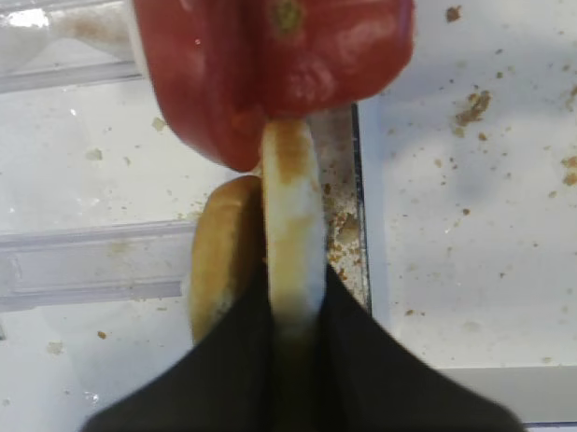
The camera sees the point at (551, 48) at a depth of 16.4 cm.
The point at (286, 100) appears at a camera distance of 13.7 cm.
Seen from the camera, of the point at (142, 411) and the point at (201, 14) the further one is the point at (201, 14).
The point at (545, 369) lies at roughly 21.3 cm from the camera.
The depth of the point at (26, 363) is 25.2 cm.
